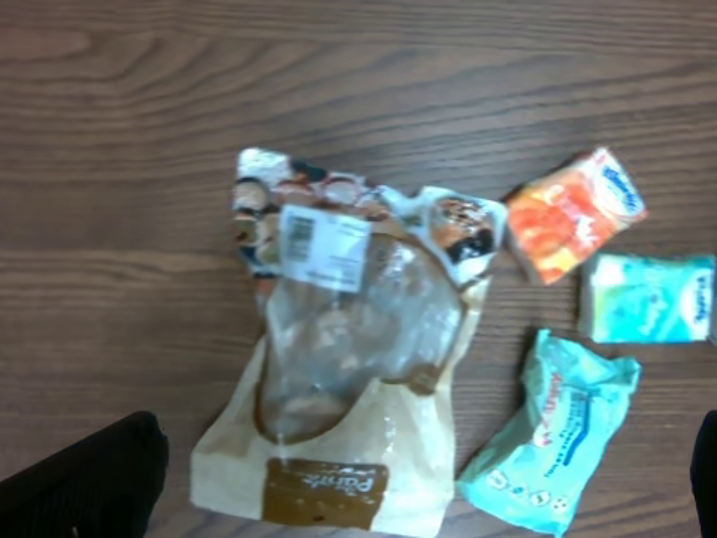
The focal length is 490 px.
Please compute the straight-line distance between the teal pouch at (551, 434) and the orange packet at (572, 214). Answer in m. Just the number. 0.125
How far does the white barcode label at (323, 244) lie from the point of view of this shot? Answer in m. Just the number. 0.259
What's the spatial distance between the white barcode label at (323, 244) and the small teal box at (647, 299)? Answer in m. Just the number. 0.188
Farther one, the orange packet at (572, 214) or the spot at (646, 474)? spot at (646, 474)
distance from camera to the teal pouch at (551, 434)? Answer in m. Just the number. 0.265
Estimate the distance that separates the spot at (407, 399) and the spot at (347, 513). Answer in m. Just the number. 0.078
